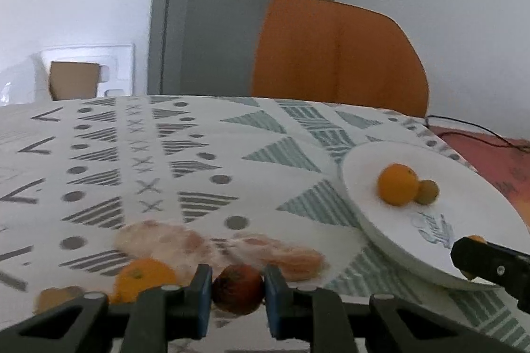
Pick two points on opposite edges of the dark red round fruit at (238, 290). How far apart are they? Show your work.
Physical span: about 2.0 cm
Edge pixels: (238, 264), (238, 314)
Span in the image = 314 - 264 = 50 px
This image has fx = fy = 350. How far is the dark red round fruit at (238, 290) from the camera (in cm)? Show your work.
Distance = focal length * physical span / span in the image = 350 * 2.0 / 50 = 14.0 cm
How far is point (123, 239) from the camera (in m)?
0.24
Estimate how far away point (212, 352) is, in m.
0.19
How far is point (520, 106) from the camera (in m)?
0.73
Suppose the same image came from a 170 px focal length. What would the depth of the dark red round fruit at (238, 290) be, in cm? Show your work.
Distance = focal length * physical span / span in the image = 170 * 2.0 / 50 = 6.8 cm
